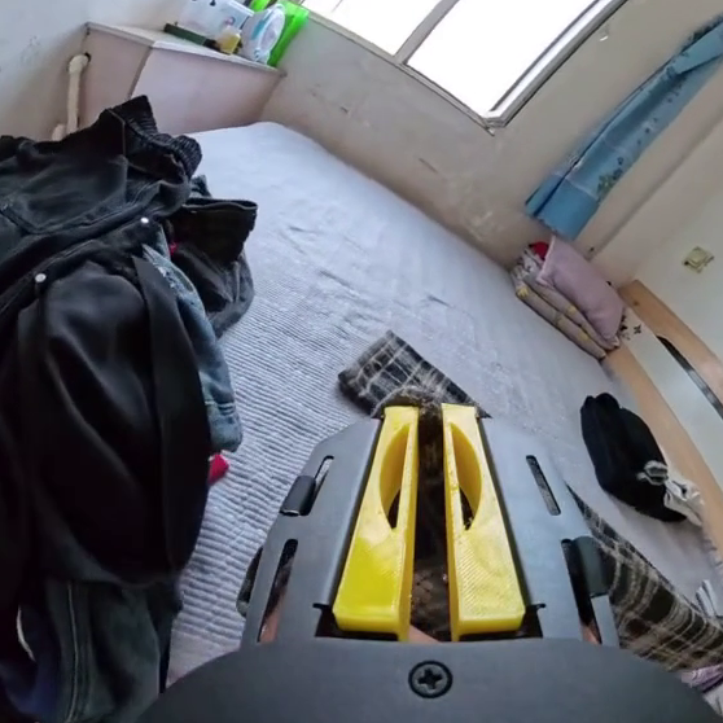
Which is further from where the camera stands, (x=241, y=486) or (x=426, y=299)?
(x=426, y=299)

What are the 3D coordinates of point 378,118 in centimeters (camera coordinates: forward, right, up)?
(180.7, 3.6, 135.4)

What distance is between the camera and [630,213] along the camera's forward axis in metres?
1.732

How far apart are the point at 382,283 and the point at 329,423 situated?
0.577 metres

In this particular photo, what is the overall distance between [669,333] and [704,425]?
60.8 centimetres

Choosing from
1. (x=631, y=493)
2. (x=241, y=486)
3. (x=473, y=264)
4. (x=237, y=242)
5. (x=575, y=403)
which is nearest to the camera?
(x=241, y=486)

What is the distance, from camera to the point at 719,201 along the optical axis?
4.754 feet

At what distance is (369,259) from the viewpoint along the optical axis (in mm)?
1085

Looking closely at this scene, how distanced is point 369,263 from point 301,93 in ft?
4.871

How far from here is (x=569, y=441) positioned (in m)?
0.922

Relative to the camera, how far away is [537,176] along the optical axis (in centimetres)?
180.5

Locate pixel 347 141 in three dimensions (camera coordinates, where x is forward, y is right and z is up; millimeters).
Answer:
(1895, -126, 1241)

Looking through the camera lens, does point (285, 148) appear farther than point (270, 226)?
Yes

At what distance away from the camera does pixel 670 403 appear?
1.288 metres

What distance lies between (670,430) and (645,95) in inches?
71.87

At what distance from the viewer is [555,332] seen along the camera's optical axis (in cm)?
169.8

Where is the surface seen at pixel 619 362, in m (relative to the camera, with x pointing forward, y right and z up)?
(1.679, 1.420, 0.020)

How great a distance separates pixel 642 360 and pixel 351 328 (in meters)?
1.696

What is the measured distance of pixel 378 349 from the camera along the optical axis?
0.730 meters

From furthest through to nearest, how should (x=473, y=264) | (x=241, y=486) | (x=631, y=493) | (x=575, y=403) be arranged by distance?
(x=473, y=264) → (x=575, y=403) → (x=631, y=493) → (x=241, y=486)

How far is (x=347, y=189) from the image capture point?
4.922ft

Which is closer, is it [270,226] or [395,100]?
[270,226]

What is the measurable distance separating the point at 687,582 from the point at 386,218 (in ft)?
5.695
